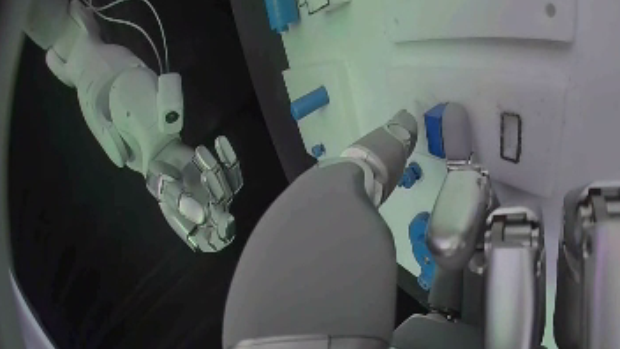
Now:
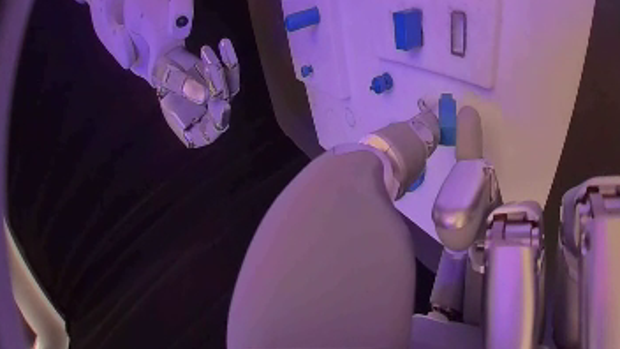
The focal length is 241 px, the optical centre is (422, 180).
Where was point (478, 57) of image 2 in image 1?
[535, 163]
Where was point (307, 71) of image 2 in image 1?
[319, 150]
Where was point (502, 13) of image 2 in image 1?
[565, 114]
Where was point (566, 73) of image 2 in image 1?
out of view
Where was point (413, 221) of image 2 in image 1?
hidden
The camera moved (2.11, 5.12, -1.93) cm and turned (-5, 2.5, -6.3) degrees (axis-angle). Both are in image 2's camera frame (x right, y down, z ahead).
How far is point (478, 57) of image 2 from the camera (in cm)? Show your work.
Match in image 1: (535, 163)
Lens distortion: too large to triangulate
Depth by eye ≈ 14.1 cm
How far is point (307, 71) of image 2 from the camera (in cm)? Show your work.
Match in image 1: (319, 150)
Lens distortion: too large to triangulate
Depth by eye ≈ 28.6 cm
